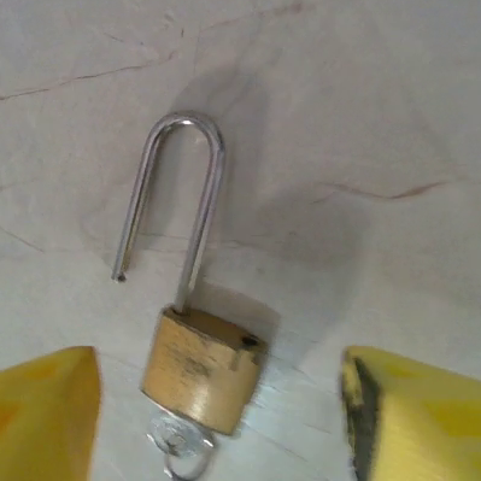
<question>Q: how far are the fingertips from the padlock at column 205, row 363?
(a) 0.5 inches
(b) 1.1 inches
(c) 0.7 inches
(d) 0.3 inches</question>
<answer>b</answer>
